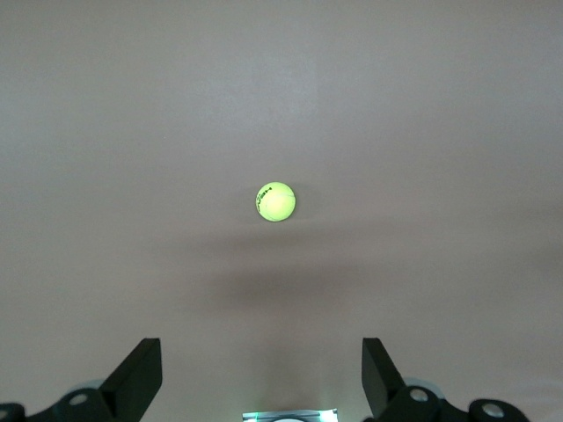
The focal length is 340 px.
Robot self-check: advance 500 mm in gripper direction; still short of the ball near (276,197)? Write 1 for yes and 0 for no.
0
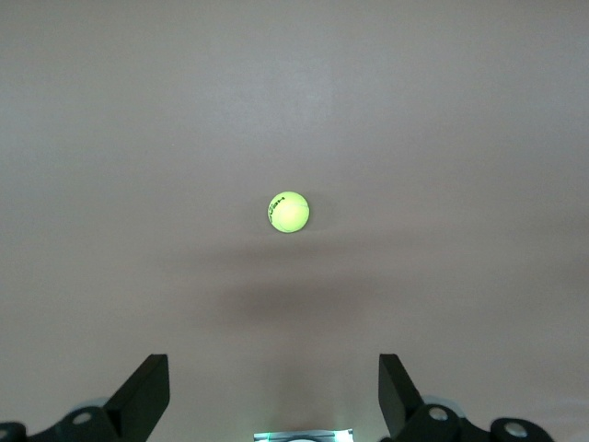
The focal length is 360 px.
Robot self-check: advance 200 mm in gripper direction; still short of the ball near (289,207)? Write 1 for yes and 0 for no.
1
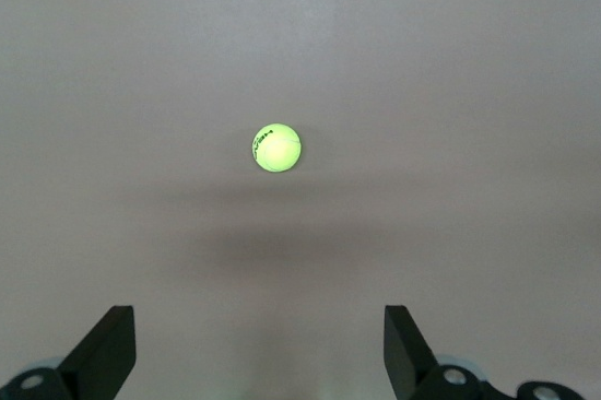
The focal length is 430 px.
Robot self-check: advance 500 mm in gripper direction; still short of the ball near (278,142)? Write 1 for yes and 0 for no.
0
